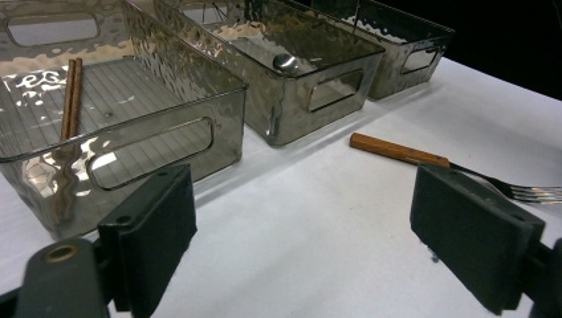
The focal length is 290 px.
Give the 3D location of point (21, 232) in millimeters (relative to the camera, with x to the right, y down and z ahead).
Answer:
(-172, 49, 190)

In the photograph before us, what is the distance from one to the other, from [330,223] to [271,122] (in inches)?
4.23

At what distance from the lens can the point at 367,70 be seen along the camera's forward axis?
31.3cm

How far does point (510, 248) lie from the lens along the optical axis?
0.064 metres

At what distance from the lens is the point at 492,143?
344 mm

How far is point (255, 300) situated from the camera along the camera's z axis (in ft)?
0.578

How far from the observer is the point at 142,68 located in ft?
1.209

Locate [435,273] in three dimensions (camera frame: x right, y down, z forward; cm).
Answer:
(11.1, 8.2, 20.5)

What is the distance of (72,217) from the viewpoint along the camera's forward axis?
177mm

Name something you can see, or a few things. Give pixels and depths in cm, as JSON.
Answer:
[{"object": "fork", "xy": [398, 151], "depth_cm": 29.0}, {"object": "spoon", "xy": [285, 62], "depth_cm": 39.1}]

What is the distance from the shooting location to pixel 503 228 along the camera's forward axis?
0.065 meters

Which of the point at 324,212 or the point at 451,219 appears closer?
the point at 451,219

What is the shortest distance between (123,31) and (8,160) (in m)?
0.294

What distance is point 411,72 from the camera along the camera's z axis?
394 millimetres

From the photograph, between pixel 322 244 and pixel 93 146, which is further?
pixel 322 244

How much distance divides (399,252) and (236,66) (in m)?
0.216

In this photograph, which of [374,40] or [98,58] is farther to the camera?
[98,58]

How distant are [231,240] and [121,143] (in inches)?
3.79
